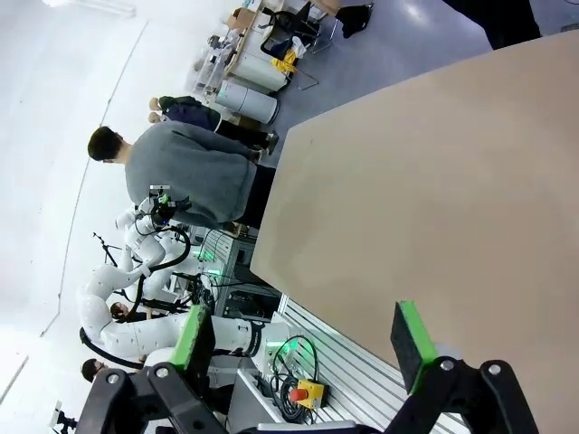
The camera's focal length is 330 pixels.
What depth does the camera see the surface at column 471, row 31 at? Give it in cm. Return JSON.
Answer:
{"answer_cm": 156}
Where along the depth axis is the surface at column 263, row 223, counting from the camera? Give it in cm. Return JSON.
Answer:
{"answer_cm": 126}
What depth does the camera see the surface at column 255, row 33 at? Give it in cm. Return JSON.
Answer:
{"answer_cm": 380}
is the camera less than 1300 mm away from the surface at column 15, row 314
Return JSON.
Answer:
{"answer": false}
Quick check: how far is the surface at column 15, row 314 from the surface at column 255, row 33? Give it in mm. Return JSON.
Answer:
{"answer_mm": 4936}
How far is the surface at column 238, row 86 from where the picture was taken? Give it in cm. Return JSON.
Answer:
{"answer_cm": 406}
